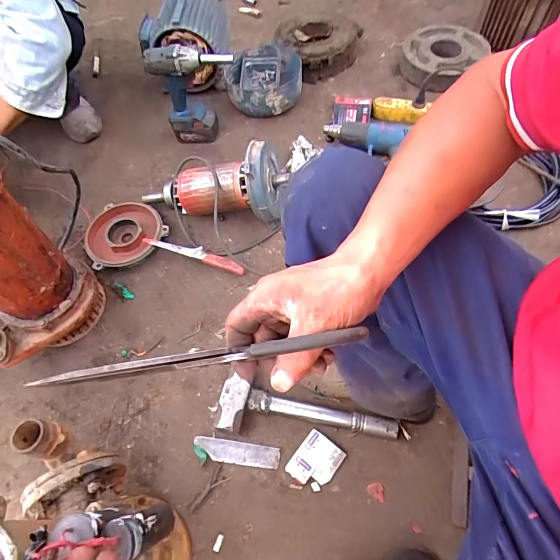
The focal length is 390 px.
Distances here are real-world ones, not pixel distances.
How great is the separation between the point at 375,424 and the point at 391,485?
0.320 feet

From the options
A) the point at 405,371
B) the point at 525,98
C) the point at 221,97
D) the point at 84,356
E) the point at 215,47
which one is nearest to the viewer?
the point at 525,98

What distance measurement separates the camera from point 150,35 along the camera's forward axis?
114.9cm

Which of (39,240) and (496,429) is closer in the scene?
(496,429)

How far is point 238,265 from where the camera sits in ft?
2.83

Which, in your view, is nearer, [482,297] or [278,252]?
[482,297]

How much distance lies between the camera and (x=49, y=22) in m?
0.83

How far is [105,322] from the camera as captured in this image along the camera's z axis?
840mm

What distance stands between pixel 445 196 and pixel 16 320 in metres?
0.76

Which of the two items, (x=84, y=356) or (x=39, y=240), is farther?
(x=84, y=356)

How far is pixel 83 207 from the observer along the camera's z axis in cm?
99.6

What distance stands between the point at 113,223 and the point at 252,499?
0.68m

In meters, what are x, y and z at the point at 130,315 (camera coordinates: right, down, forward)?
(-0.324, 0.077, 0.854)

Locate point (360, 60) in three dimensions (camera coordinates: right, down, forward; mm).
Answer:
(233, -631, 1131)

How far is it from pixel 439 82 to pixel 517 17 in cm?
26.2

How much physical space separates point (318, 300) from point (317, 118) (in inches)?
38.08

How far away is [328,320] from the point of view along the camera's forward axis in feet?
0.86

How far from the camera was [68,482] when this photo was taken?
1.779 feet

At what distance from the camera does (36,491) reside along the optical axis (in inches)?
21.12

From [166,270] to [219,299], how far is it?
0.14m

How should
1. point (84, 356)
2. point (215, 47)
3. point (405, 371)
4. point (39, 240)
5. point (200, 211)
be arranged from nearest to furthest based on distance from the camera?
point (405, 371) < point (39, 240) < point (84, 356) < point (200, 211) < point (215, 47)

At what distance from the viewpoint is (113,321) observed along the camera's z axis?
0.84m

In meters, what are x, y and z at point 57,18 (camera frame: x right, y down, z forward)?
(-0.486, -0.570, 0.859)
